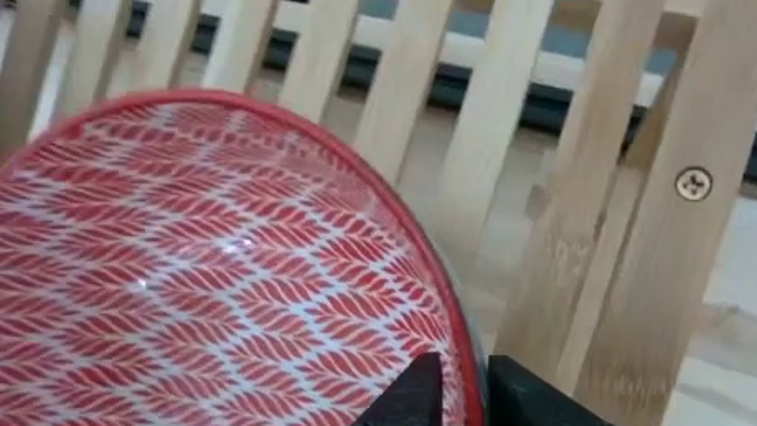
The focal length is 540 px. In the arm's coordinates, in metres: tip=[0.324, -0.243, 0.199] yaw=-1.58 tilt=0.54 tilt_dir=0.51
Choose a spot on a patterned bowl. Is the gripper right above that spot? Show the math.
Patterned bowl: pixel (190, 296)
Going straight down, the gripper lands at: (468, 376)
Gap right in the picture ≈ -0.076 m
Gap up in the picture ≈ 0.018 m
Picture right, in the arm's axes = (cos(yaw), sin(yaw)) = (cos(-1.58), sin(-1.58)) = (-0.009, -1.000)
Picture up, in the arm's axes = (-sin(yaw), cos(yaw)) = (1.000, -0.009)
Move = gap right · picture right + gap up · picture up = -0.076 · (-0.009, -1.000) + 0.018 · (1.000, -0.009) = (0.019, 0.076) m
New position = tip + move = (0.324, -0.243) + (0.019, 0.076) = (0.343, -0.167) m
Length of the move = √(0.019² + 0.076²) = 0.078 m
Lined up (within 0.02 m)? 0.078 ≥ 0.02, so no
